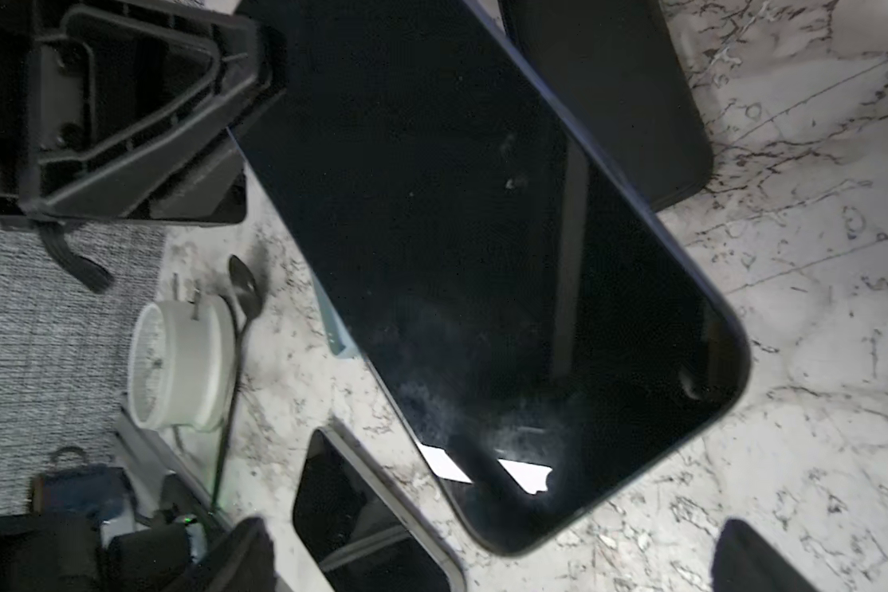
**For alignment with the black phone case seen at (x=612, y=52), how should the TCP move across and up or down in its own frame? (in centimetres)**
5.5 to the right and 5.3 up

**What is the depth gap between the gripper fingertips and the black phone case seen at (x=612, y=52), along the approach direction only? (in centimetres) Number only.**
18.8

